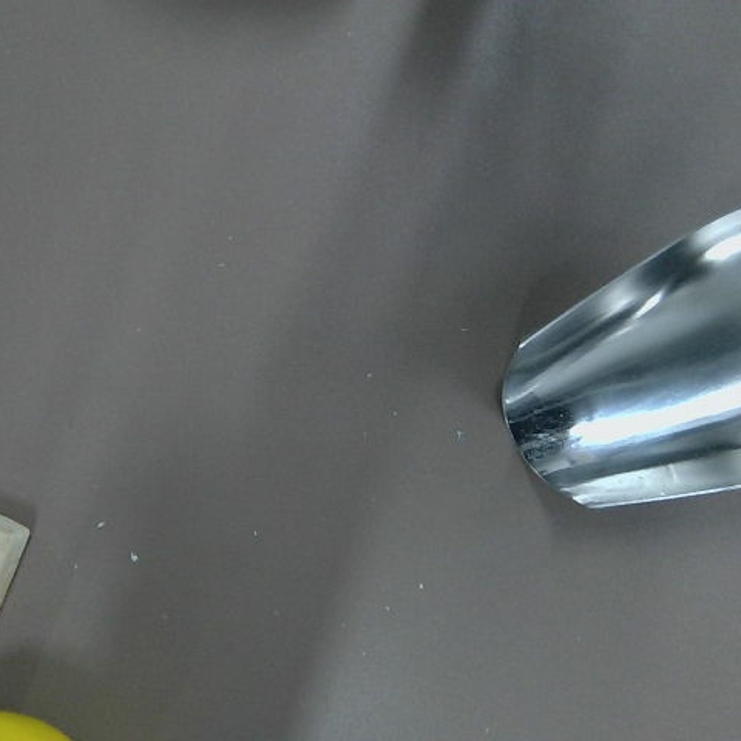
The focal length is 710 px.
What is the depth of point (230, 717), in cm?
29.1
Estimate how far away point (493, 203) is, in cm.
29.7
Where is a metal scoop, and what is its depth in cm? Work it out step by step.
Pixel: (670, 386)
Endpoints: (654, 255), (686, 495)
Size in pixels = √((686 − 654)² + (495 − 255)²) = 242 px
True size ≈ 9.3 cm
Distance = focal length × true size ÷ size in pixels = 710 × 9.3 ÷ 242 = 27.3 cm
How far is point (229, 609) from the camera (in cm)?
29.4
